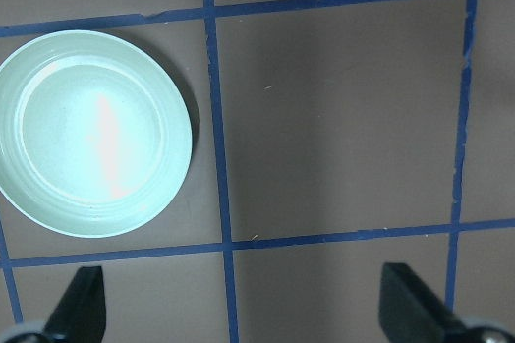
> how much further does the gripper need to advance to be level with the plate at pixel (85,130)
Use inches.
11.5
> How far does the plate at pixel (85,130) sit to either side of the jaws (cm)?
13.7 to the left
